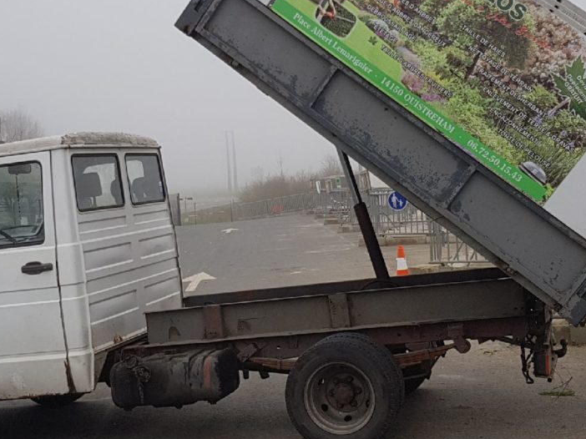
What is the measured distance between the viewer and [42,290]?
652 cm

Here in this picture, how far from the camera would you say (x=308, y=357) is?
6387 millimetres

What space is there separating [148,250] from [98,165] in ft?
3.07

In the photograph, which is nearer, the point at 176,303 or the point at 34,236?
the point at 34,236

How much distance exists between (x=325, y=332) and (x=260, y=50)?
2078 millimetres

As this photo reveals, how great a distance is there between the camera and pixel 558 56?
5.86m

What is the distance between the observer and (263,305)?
6.80m

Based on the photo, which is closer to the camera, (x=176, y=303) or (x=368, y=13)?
(x=368, y=13)

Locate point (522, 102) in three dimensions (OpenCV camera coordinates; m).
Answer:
(1.49, -0.76, 5.88)

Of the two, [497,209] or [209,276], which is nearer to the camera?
[497,209]

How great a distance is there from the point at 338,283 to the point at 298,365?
1.79m

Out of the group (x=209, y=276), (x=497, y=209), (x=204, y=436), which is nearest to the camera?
(x=497, y=209)

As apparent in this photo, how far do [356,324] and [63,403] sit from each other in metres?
3.33

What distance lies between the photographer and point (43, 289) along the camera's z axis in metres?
6.52

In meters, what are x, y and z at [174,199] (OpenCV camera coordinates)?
(-6.79, -1.17, 51.23)

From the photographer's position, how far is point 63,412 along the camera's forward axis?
27.3 feet

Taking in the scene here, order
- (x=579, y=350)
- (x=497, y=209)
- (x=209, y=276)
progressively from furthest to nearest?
(x=209, y=276)
(x=579, y=350)
(x=497, y=209)

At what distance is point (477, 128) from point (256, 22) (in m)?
1.64

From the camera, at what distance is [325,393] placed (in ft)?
21.2

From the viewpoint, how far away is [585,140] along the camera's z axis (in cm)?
580

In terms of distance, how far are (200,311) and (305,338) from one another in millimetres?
829

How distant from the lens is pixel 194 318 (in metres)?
6.84

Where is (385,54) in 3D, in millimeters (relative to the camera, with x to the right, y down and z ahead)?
(614, -1099, 5996)
